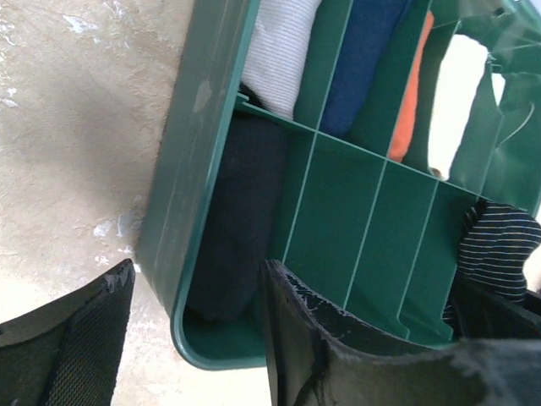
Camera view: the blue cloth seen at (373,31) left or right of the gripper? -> right
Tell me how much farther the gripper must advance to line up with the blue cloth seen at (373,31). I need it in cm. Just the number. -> 12.5
